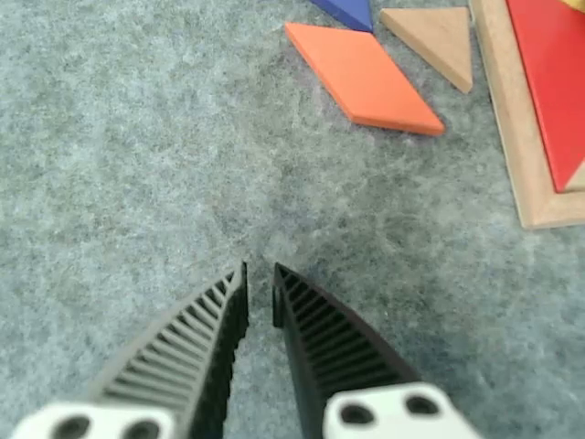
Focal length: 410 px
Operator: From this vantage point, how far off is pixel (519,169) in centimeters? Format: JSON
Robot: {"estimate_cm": 14.5}
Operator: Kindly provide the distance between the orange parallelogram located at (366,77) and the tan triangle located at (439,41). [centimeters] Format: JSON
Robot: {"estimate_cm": 3.3}
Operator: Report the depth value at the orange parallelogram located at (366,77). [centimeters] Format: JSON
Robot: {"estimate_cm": 15.4}
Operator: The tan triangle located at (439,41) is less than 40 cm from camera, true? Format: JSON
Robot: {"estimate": true}
